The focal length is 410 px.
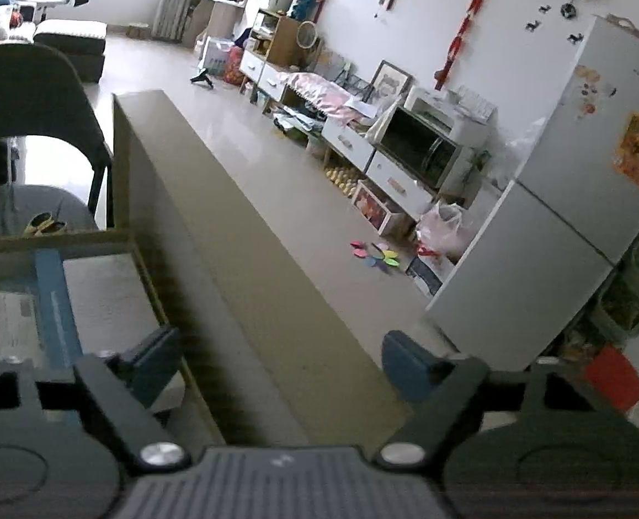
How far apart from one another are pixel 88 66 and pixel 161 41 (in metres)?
1.934

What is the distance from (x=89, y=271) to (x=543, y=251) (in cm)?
144.9

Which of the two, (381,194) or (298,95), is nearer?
(381,194)

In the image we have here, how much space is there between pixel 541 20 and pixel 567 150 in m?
0.965

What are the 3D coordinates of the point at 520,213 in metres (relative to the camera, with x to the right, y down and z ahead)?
(0.744, -0.160, 1.383)

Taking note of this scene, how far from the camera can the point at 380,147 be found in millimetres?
2213

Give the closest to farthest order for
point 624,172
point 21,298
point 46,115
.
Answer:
point 21,298, point 46,115, point 624,172

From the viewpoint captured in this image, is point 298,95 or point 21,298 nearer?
point 21,298

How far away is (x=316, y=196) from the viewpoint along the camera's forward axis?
2.380 metres

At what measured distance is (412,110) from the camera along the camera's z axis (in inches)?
78.12

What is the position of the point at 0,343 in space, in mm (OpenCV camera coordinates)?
(-208, 59, 207)

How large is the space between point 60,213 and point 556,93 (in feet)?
6.850

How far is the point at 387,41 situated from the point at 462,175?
1119 mm

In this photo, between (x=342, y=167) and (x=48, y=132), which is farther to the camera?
(x=342, y=167)

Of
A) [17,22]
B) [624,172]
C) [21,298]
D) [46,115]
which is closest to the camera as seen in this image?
[21,298]

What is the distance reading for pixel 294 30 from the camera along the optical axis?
283.3cm

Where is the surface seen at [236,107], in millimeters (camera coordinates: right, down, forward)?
(-637, -1187, 3015)

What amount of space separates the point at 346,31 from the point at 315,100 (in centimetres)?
64.8

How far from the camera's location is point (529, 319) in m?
1.429

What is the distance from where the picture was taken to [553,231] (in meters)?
1.293

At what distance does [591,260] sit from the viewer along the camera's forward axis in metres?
1.189

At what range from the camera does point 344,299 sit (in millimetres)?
1763

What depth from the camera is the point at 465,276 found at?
64.23 inches
